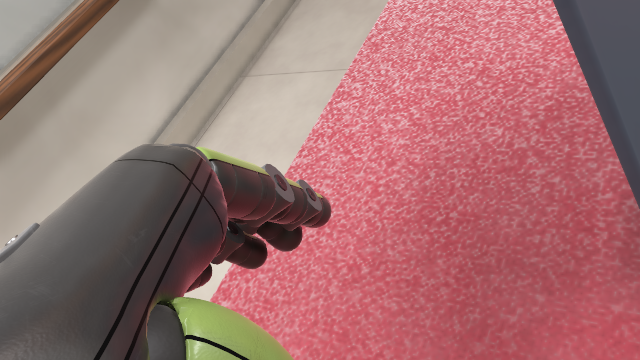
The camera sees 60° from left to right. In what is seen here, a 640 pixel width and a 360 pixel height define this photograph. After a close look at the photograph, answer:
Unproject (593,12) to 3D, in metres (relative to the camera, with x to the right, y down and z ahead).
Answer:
(0.113, -0.069, 0.230)

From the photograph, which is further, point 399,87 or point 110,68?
point 110,68

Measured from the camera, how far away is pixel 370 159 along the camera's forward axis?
1.643 ft

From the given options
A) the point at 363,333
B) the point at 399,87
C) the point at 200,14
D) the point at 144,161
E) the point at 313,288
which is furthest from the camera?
the point at 200,14

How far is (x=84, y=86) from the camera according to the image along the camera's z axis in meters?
1.883

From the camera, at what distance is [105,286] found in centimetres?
8.8

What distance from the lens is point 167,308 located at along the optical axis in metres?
0.101

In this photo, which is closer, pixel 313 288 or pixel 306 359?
pixel 306 359

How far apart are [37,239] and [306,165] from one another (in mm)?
439

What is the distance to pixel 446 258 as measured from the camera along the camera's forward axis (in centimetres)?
39.6

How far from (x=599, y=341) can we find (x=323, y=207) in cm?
20.3

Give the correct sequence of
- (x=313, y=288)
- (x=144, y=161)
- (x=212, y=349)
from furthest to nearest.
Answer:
1. (x=313, y=288)
2. (x=144, y=161)
3. (x=212, y=349)

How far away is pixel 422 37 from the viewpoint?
1.946 feet

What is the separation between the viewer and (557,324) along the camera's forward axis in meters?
0.332

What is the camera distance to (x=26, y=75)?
1533mm

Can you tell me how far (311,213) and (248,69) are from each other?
7.389ft

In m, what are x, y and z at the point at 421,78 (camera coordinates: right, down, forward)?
(0.100, -0.100, 0.547)

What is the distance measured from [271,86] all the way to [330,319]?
187.0 centimetres

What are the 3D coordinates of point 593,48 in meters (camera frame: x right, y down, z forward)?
(0.113, -0.054, 0.229)

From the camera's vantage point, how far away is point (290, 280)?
446 millimetres

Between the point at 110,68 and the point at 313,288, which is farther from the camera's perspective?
the point at 110,68

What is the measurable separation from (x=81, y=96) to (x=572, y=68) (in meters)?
1.749

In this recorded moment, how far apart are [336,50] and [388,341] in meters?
1.899
